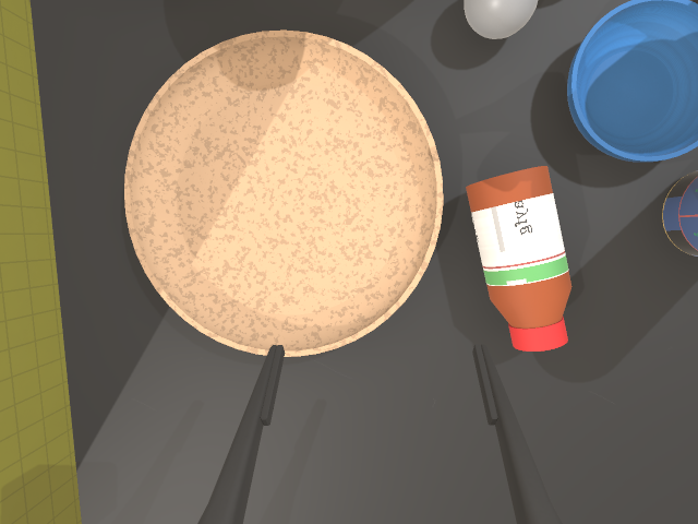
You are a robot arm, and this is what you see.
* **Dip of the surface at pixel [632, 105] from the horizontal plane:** 0 degrees
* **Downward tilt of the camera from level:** 82 degrees
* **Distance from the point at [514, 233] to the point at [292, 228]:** 5.2 inches
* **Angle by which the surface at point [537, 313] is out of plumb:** 62 degrees
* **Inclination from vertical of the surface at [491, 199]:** 49 degrees
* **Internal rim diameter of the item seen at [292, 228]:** 7.2 inches
